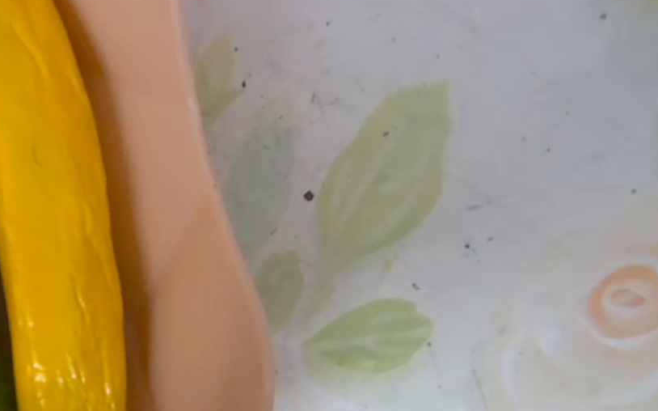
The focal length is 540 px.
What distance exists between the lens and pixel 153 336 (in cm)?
12.1

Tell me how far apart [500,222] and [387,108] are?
1.78 inches

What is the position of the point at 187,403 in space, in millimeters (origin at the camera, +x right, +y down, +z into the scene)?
(-32, 42, 115)

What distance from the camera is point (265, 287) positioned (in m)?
0.17

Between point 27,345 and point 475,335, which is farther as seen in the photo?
point 475,335

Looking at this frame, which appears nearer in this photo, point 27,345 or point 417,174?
point 27,345

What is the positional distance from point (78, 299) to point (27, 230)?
0.02m

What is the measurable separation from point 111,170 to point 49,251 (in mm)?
25

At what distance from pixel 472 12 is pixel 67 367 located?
140mm

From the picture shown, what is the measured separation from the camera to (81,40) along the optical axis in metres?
0.12

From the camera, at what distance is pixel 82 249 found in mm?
110

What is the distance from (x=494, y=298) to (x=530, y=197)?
0.03 meters

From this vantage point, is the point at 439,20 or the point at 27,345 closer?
the point at 27,345

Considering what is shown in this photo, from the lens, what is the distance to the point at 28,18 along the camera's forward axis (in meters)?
0.11

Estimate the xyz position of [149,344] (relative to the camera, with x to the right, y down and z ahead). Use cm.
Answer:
(-4.3, 3.0, 12.2)

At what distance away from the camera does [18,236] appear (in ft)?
0.34

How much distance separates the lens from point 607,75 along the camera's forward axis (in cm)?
18.1

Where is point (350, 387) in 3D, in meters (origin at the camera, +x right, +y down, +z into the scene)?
(0.007, 0.054, 0.173)

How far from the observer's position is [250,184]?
17.0cm

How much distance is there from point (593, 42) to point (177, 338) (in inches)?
5.35

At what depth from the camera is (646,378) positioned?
0.600 feet
